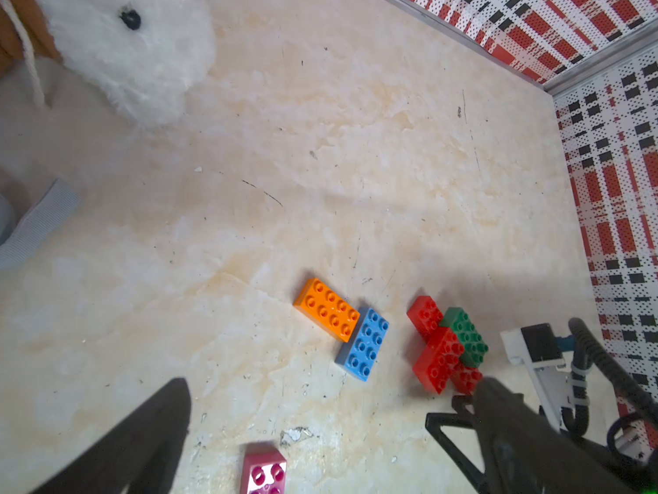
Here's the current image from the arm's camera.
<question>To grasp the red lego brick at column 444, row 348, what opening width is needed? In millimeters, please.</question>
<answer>38mm</answer>
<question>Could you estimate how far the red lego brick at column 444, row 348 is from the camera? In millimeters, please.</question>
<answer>342mm</answer>
